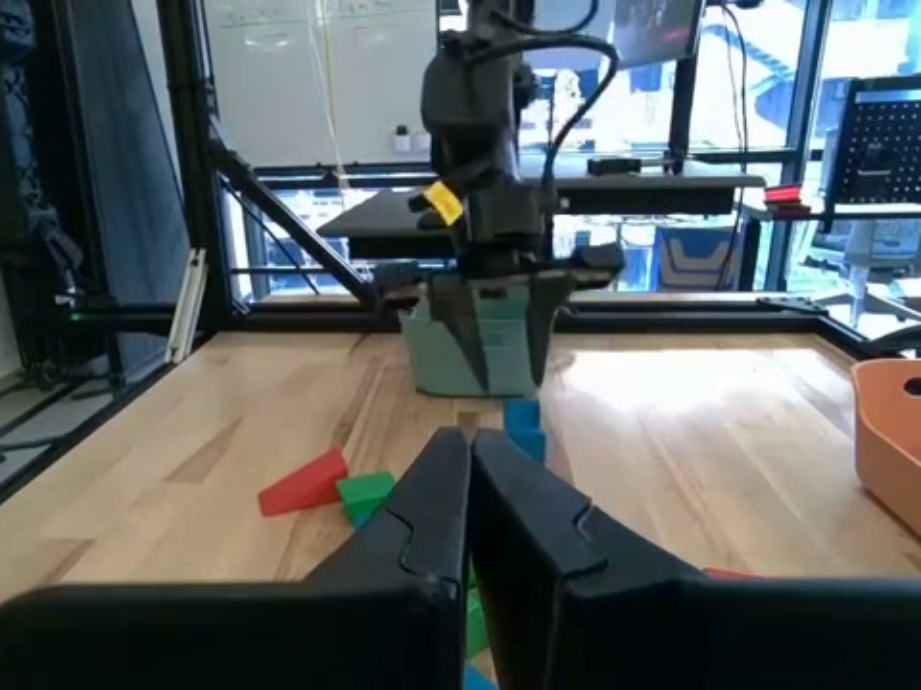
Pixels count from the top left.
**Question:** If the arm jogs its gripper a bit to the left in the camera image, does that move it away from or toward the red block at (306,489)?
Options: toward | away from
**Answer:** toward

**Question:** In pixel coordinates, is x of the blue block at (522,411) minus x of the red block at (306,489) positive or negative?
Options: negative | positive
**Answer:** positive

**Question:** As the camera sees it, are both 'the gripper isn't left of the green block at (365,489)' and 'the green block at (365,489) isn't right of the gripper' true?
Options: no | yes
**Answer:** yes

